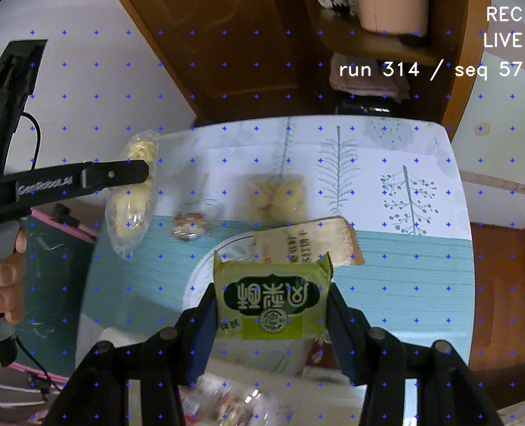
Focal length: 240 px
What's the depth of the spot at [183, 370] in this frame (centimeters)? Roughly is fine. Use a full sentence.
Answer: The spot at [183, 370] is at a depth of 6 cm.
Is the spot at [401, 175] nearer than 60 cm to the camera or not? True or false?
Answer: True.
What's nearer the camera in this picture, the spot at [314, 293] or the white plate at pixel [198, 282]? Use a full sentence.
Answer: Looking at the spot at [314, 293] and the white plate at pixel [198, 282], what sits nearer the lens is the spot at [314, 293].
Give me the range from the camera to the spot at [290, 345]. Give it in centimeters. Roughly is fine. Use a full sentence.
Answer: The distance between the lens and the spot at [290, 345] is 24 cm.
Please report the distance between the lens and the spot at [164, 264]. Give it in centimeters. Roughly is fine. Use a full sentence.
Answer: In this image, the depth of the spot at [164, 264] is roughly 34 cm.
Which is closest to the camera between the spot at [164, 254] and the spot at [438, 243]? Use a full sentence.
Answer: Of the spot at [164, 254] and the spot at [438, 243], the one in front from the camera's view is the spot at [438, 243].
